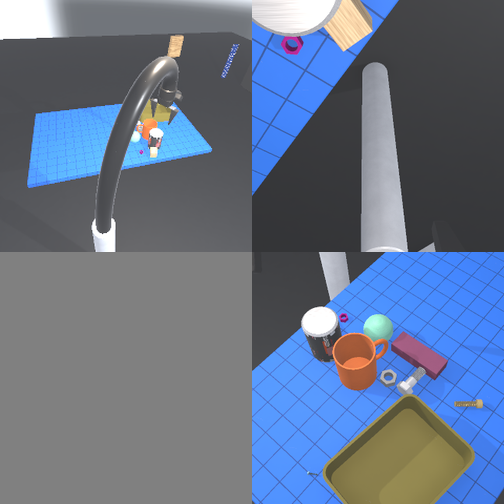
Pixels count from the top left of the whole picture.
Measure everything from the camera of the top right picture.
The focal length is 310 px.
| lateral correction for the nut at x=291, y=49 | left |
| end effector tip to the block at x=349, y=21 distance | 20.7 centimeters |
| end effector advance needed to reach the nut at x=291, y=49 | 23.8 centimeters |
